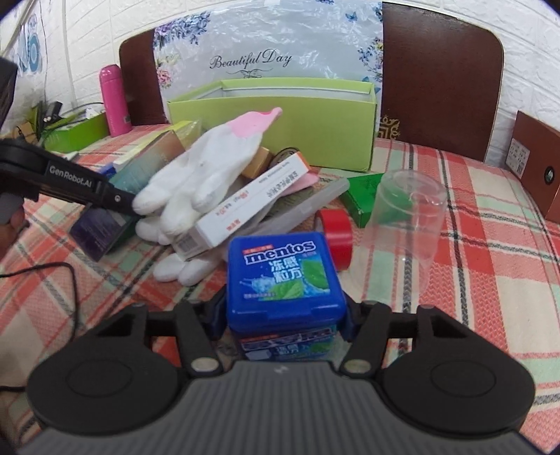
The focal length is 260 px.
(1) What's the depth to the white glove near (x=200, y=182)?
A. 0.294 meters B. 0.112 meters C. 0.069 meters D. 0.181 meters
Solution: D.
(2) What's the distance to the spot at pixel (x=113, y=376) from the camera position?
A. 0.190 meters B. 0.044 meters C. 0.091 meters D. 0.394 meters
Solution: B.
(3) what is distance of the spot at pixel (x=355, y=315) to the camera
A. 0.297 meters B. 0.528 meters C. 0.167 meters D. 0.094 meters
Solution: D.
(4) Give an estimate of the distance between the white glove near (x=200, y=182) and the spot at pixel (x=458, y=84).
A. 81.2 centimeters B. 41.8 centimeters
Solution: B.
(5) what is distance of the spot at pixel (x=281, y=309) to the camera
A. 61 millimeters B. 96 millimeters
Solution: B.
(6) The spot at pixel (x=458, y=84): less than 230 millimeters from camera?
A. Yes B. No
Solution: B.
